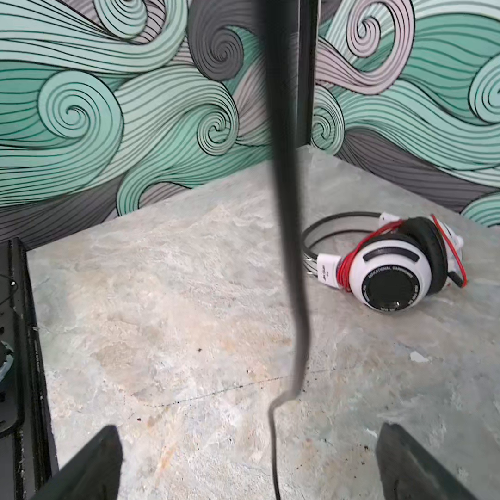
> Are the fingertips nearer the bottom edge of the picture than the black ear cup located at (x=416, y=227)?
Yes.
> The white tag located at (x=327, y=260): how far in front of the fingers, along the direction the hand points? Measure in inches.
The white tag located at (x=327, y=260) lies ahead of the gripper tips, along the gripper axis, by 12.9 in.
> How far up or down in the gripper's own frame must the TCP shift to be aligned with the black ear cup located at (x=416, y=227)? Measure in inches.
The gripper's vertical error to the black ear cup located at (x=416, y=227), expressed in its own frame, is 2.4 in down.
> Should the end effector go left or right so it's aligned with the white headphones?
To reach the white headphones, the hand has to go right.
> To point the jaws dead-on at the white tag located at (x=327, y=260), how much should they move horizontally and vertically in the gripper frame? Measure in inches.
To line the gripper up with the white tag located at (x=327, y=260) in its own frame, it should move 4.5 in right and 4.2 in down.
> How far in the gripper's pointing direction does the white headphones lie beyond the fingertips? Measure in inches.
Along the gripper's pointing direction, the white headphones lie ahead of the fingertips by 10.7 in.
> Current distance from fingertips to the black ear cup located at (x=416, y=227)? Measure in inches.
The black ear cup located at (x=416, y=227) is located 16.0 in from the end effector's fingertips.
